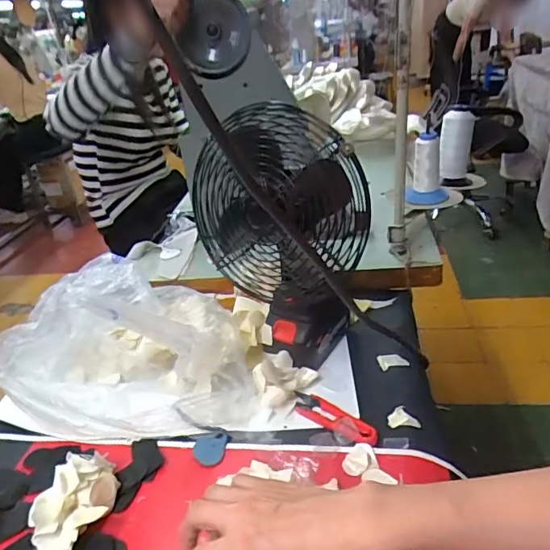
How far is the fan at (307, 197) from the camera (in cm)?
53.6
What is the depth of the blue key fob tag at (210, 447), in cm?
51.7
